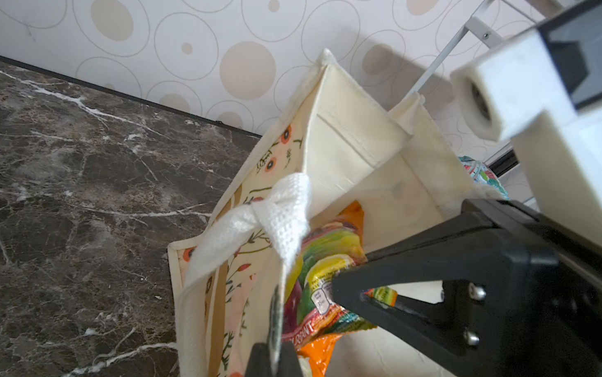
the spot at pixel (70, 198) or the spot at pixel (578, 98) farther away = the spot at pixel (70, 198)
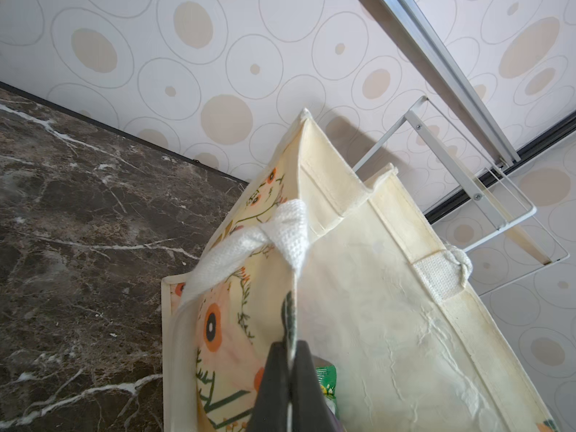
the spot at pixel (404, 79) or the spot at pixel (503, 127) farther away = the spot at pixel (503, 127)
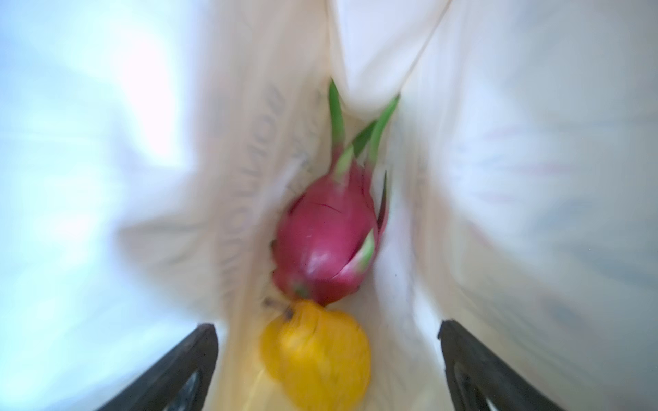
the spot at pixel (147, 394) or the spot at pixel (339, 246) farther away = the spot at pixel (339, 246)
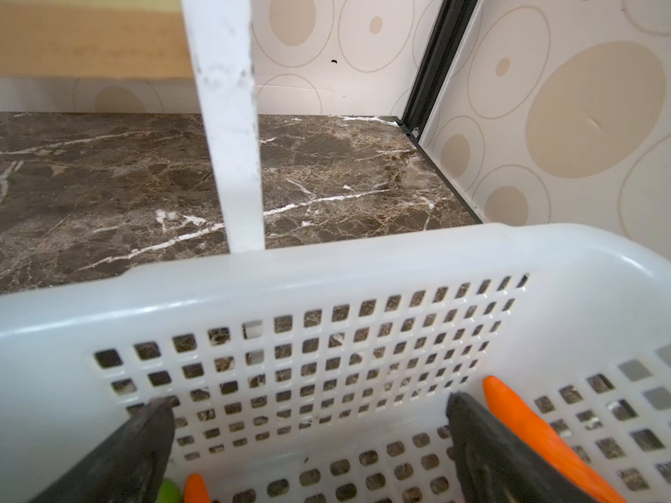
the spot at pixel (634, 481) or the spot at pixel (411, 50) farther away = the spot at pixel (411, 50)
